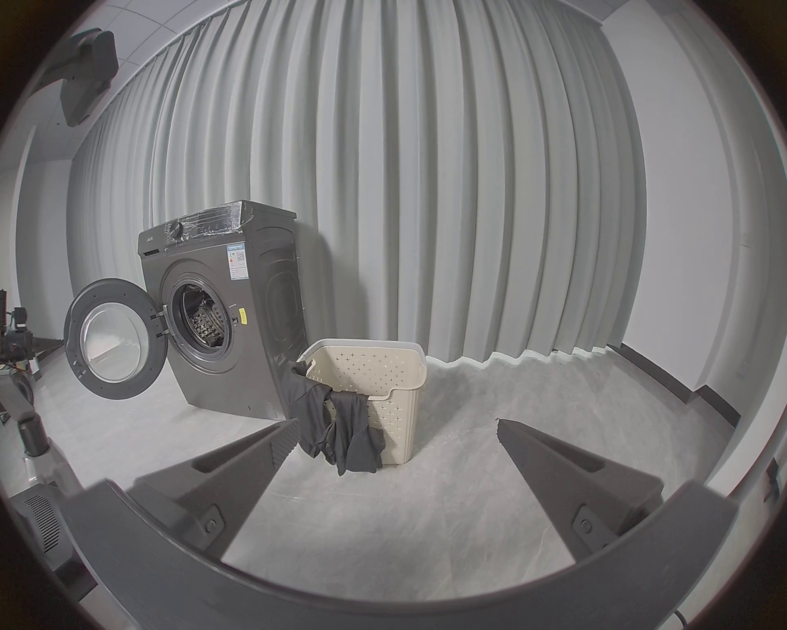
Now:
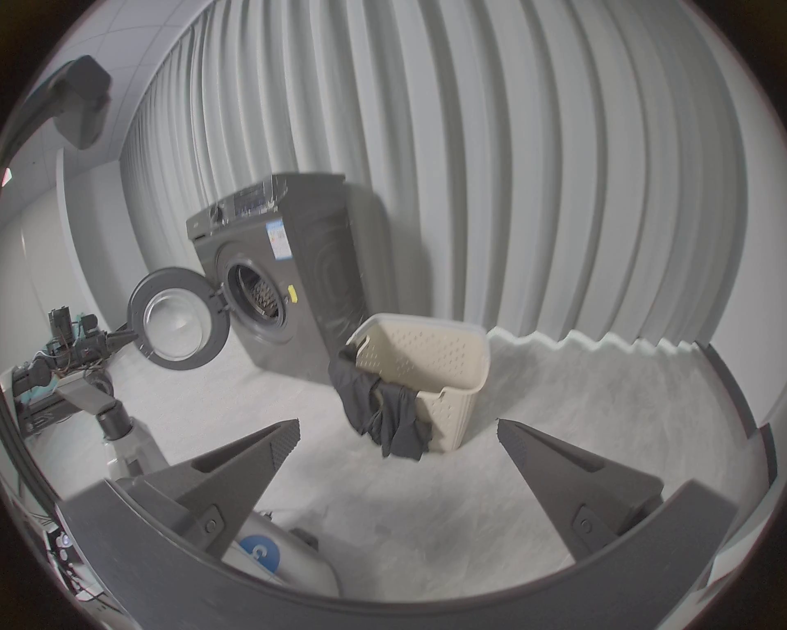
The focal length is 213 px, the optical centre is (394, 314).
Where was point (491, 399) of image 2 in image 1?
[431, 414]
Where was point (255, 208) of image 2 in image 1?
[220, 229]
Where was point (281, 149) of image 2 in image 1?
[237, 183]
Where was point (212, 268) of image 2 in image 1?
[157, 287]
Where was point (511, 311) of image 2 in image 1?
[439, 339]
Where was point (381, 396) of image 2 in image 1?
[334, 406]
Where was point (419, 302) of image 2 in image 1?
[356, 334]
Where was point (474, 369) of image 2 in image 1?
[413, 381]
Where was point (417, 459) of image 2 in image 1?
[373, 473]
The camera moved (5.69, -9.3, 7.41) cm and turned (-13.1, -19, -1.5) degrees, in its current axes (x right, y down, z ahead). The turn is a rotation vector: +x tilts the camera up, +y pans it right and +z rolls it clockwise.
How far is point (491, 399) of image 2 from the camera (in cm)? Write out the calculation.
In image 1: (431, 414)
Lens distortion: too large to triangulate
Depth by eye: about 76.2 cm
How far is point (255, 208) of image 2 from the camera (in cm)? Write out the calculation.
In image 1: (220, 229)
Lens distortion: too large to triangulate
Depth by eye: about 50.3 cm
